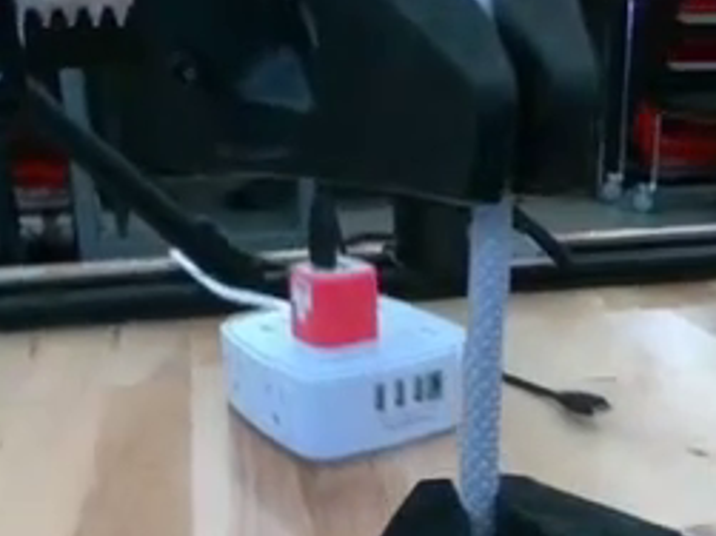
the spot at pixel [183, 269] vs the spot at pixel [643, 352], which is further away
I think the spot at pixel [183, 269].
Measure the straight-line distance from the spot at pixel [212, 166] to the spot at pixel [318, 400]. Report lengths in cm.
About 24.4 centimetres, straight-line.
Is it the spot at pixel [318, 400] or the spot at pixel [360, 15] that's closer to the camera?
That's the spot at pixel [360, 15].
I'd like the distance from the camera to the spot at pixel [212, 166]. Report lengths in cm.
The camera is 15.0 centimetres from the spot at pixel [212, 166].
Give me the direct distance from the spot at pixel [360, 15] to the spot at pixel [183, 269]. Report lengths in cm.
Just about 55.9 centimetres.
